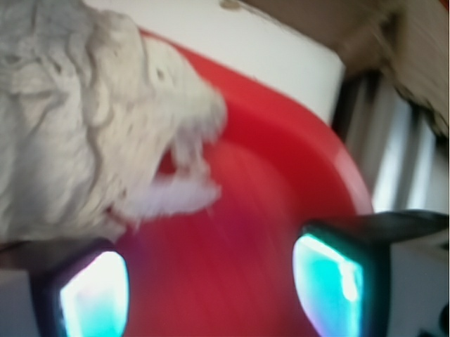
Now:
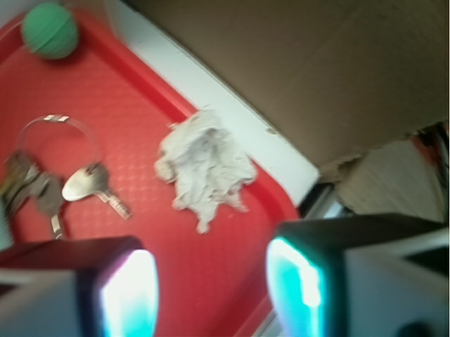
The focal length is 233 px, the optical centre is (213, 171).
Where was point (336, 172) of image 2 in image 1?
[380, 41]
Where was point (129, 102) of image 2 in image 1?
out of view
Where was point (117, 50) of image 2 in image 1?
out of view
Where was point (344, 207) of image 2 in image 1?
[413, 105]
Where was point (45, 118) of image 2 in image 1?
out of view
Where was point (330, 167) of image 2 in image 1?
[364, 36]
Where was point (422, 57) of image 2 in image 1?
out of view
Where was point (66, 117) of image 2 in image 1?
out of view
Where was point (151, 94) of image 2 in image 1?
out of view
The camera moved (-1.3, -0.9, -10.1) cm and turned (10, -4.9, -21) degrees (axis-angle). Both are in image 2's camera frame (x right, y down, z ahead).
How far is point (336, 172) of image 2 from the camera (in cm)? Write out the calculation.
Match in image 1: (380, 41)
Lens distortion: too large to triangulate
Depth: about 18.9 cm
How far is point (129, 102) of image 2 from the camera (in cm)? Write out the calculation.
Match in image 1: out of view, so can't triangulate
Depth: about 17.8 cm
